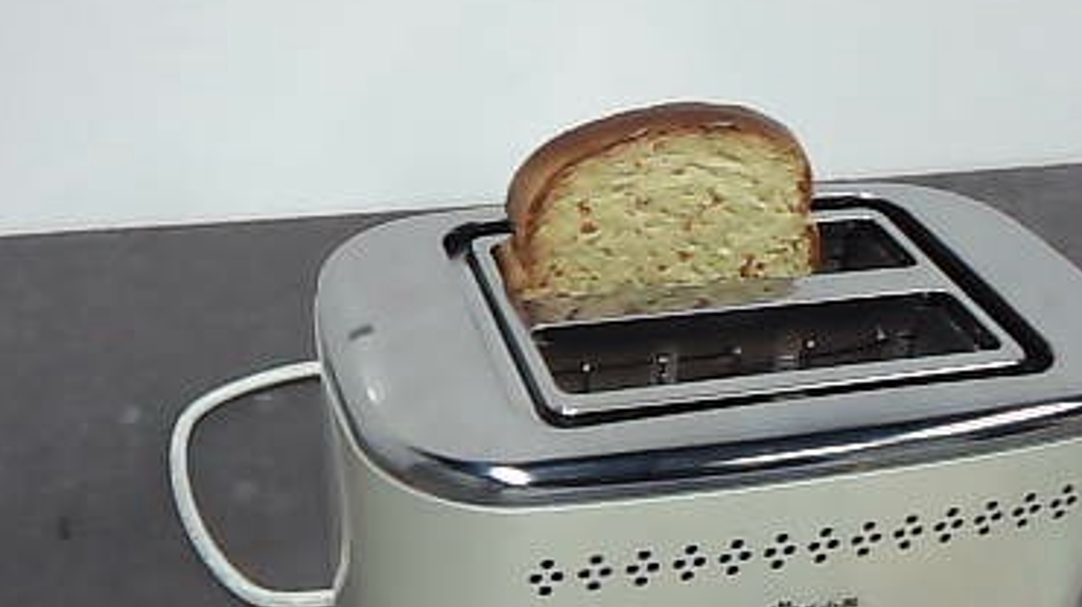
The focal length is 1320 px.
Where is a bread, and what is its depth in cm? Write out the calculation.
Position in the image: (675, 194)
Endpoints: (507, 212), (809, 181)
Apparent size = √((809 - 507)² + (212 - 181)²) = 304 px
True size ≈ 9.9 cm
Depth = focal length × true size / apparent size = 1320 × 9.9 / 304 = 43.0 cm
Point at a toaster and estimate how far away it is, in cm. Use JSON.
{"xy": [823, 488], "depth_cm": 36.1}
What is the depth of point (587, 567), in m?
0.36
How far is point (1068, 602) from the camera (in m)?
0.43
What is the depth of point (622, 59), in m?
0.85
